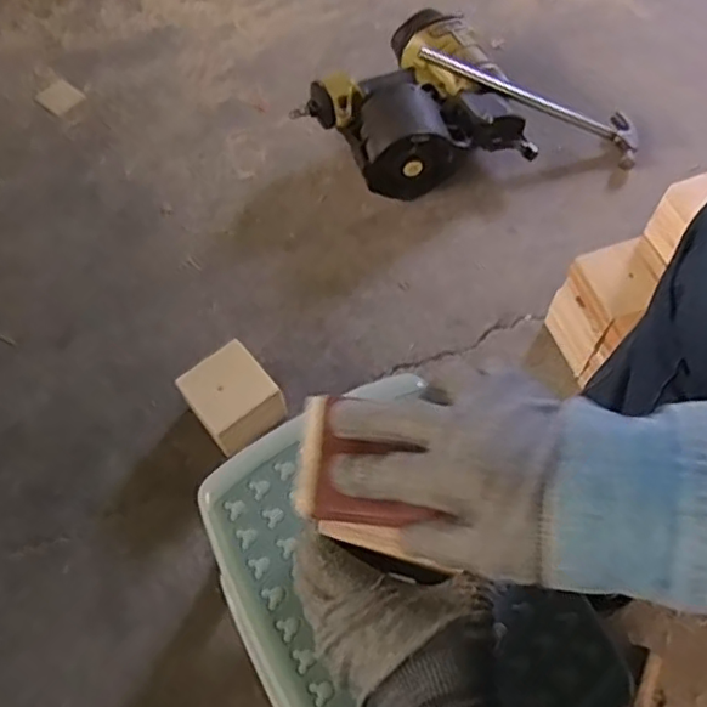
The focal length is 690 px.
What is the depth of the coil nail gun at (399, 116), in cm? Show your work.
Opposite edges: (356, 166), (501, 69)
Real size ≈ 27.3 cm
Apparent size = √((501 - 356)² + (166 - 69)²) = 174 px
Distance from the camera = focal length · real size / apparent size = 690 · 27.3 / 174 = 108.3 cm
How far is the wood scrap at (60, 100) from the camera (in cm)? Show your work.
Opposite edges: (45, 109), (74, 86)
Real size ≈ 6.5 cm
Apparent size = √((74 - 45)² + (109 - 86)²) = 37 px
Distance from the camera = focal length · real size / apparent size = 690 · 6.5 / 37 = 121.2 cm
